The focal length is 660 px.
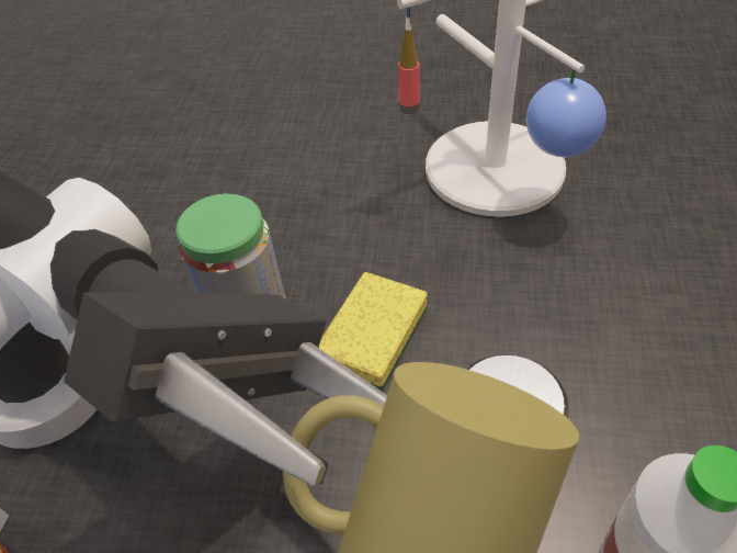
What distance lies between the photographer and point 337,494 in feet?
1.579

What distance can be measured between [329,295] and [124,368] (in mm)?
304

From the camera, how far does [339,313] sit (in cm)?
56.2

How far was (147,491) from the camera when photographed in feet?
1.616

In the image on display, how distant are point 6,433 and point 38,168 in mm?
366

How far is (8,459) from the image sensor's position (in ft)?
1.698

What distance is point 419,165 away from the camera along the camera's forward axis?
0.723 meters

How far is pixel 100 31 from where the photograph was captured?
96.2cm

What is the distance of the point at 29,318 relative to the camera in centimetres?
46.7

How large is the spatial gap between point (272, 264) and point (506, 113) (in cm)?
27.9

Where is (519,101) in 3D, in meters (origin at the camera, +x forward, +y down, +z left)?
(0.791, -0.211, -0.182)

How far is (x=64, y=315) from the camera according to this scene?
1.443ft

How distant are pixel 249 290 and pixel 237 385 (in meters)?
0.159

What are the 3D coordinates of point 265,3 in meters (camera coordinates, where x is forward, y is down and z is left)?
(0.992, -0.408, 0.153)

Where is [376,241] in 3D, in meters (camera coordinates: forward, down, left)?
(0.649, -0.034, -0.008)

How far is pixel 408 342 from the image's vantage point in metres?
0.564

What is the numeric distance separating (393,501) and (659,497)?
0.579 ft
